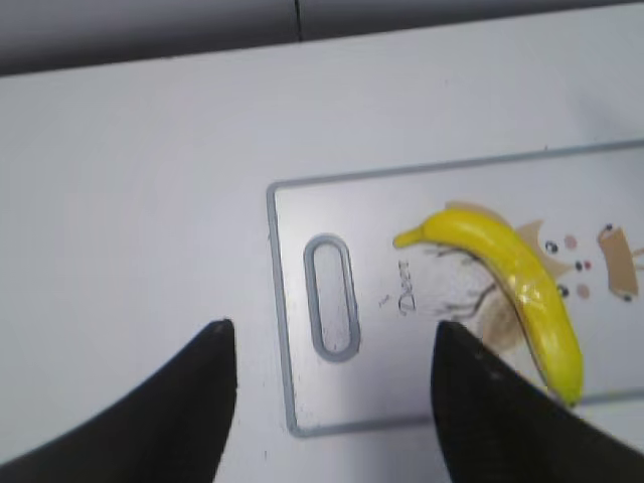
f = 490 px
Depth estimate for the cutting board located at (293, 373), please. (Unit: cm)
Maybe 41.9cm.
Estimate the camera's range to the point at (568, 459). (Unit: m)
0.066m, roughly.
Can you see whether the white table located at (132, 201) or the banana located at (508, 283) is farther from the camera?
The white table, by depth.
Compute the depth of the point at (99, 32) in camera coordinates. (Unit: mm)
Estimated at 501mm.
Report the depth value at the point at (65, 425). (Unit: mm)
Estimated at 427mm.
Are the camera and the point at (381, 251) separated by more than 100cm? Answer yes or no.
No.
